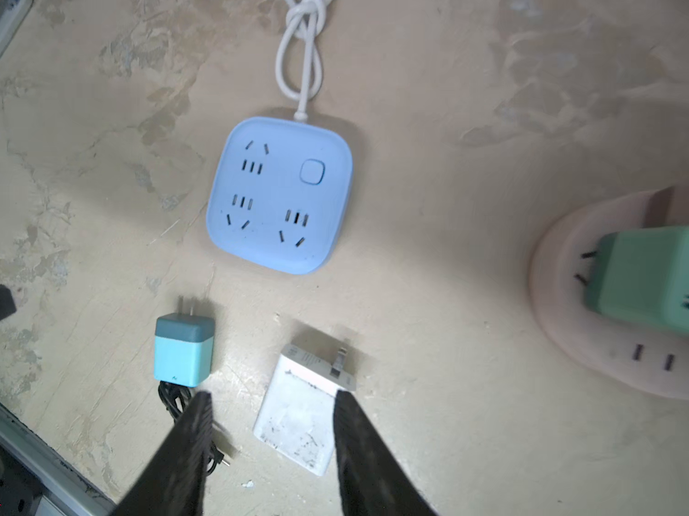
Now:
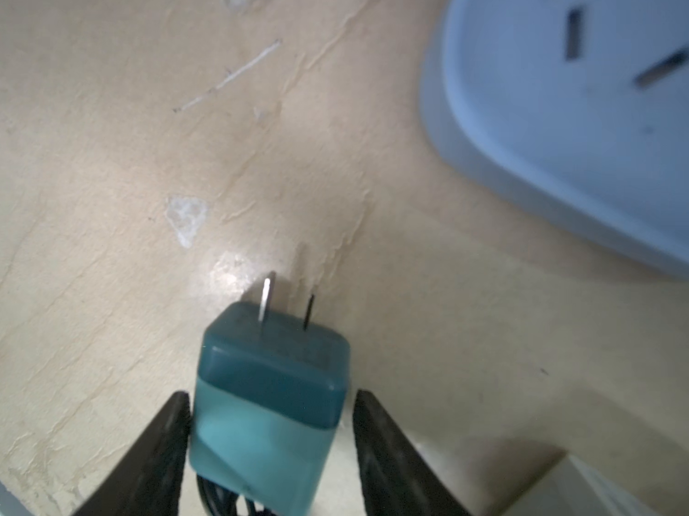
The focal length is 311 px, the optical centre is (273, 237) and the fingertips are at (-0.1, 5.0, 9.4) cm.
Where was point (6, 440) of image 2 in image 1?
[66, 425]
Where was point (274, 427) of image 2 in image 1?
[178, 346]
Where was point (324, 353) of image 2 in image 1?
[196, 320]
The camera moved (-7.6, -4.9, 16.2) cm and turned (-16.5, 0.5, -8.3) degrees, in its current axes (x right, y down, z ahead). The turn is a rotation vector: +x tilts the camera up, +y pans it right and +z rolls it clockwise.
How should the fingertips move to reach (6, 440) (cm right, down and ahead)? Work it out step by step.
In image 1: (66, 425)
Lens distortion: small
Without the rotation = (66, 425) rotated by (16.5, -0.5, 8.3) degrees = (68, 292)
Parallax in y = 292 - 440 = -148 px
Pixels from centre = 292 - 237 = 55 px
Depth = (focal length · move down - pixels from centre · move ahead) / parallax = (311 · (-4.9) - 55 · 16.2) / (-148) = (-1523.9 - 891) / (-148) = -2414.9 / (-148) = 16.3 cm
Right of the camera ≈ -14.0 cm
Down from the camera ≈ 10.0 cm
From the fingertips = (right, down, depth) - fingertips = (-14.0, 10.0, 16.3) - (-0.1, 5.0, 9.4) = (-13.9, 5.0, 6.9) cm
If I closed now, would that point be between the fingertips? no
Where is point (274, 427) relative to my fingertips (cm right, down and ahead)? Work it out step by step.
In image 1: (178, 346)
Lens distortion: small
Without the rotation = (178, 346) rotated by (16.5, -0.5, 8.3) degrees = (172, 239)
Parallax in y = 239 - 427 = -188 px
Pixels from centre = 239 - 237 = 2 px
Depth = (focal length · move down - pixels from centre · move ahead) / parallax = (311 · (-4.9) - 2 · 16.2) / (-188) = (-1523.9 - 32.4) / (-188) = -1556.3 / (-188) = 8.3 cm
Right of the camera ≈ 0.0 cm
Down from the camera ≈ 4.7 cm
From the fingertips = (right, down, depth) - fingertips = (0.0, 4.7, 8.3) - (-0.1, 5.0, 9.4) = (0.1, -0.3, -1.1) cm
If I closed now, would that point be between the fingertips? yes
